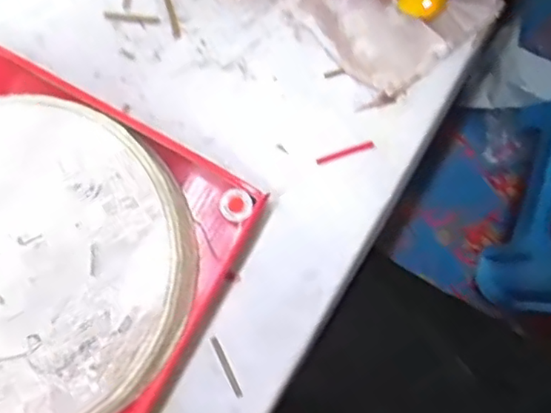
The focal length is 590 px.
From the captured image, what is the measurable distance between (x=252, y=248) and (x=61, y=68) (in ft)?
0.61

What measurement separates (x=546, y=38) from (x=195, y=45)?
0.95 meters

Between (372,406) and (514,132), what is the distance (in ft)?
2.51

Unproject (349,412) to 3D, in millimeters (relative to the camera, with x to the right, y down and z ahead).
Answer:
(55, 153, 457)

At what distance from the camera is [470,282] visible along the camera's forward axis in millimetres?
1111

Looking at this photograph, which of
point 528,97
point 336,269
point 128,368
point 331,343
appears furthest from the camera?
point 528,97

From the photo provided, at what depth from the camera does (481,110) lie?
43.75 inches

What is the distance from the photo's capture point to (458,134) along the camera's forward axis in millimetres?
1123

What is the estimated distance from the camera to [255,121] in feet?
1.32

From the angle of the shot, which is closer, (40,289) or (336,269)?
(40,289)

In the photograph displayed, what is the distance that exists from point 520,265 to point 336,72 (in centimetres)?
73.3

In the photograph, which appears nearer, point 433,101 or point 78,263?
point 78,263

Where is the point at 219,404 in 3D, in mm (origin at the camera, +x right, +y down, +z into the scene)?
(-36, 125, 384)

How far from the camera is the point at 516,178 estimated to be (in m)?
1.05

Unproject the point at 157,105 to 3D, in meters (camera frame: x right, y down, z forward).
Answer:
(-0.083, -0.071, 0.402)

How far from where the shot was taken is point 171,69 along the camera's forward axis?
0.41 m

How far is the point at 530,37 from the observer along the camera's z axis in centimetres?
114.2

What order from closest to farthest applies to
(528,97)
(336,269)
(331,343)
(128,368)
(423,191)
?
(128,368), (336,269), (331,343), (528,97), (423,191)

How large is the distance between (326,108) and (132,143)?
133mm

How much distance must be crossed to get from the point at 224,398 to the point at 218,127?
0.581ft

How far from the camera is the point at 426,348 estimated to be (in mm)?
446

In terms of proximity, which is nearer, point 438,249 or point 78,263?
point 78,263

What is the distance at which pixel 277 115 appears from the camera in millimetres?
401
